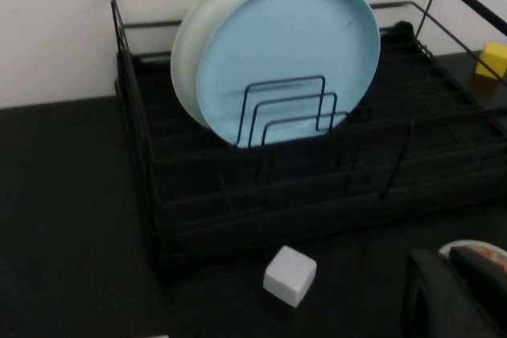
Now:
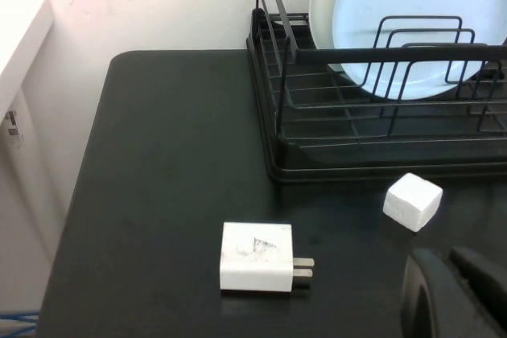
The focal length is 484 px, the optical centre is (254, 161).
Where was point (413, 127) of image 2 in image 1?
[287, 186]
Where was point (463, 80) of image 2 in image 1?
[333, 126]
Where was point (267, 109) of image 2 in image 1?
[140, 182]
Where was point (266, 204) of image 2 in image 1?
[146, 299]
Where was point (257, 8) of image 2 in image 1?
[121, 53]
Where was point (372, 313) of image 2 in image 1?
out of view
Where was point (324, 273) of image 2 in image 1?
out of view
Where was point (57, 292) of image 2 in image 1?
out of view
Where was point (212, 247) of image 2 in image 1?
out of view
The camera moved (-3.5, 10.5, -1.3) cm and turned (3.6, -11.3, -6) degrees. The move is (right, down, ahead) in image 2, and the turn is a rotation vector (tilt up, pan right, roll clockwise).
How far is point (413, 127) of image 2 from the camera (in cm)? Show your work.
Match in image 1: (287, 186)
Lens distortion: small
Corrected for the turn = (287, 186) rotated by (-3.6, 11.3, 6) degrees = (381, 227)
Shift in y = 227 - 127 = 100 px
Pixels from centre = 227 - 161 = 66 px
Depth = (focal length * move down - pixels from centre * move ahead) / shift = (484 * 10.5 - 66 * (-1.3)) / 100 = (5082 - (-85.8)) / 100 = 5167.8 / 100 = 51.7 cm
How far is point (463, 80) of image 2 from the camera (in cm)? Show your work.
Match in image 1: (333, 126)
Lens distortion: small
Corrected for the turn = (333, 126) rotated by (-3.6, 11.3, 6) degrees = (437, 170)
Shift in y = 170 - 80 = 90 px
Pixels from centre = 170 - 161 = 9 px
Depth = (focal length * move down - pixels from centre * move ahead) / shift = (484 * 10.5 - 9 * (-1.3)) / 90 = (5082 - (-11.7)) / 90 = 5093.7 / 90 = 56.6 cm
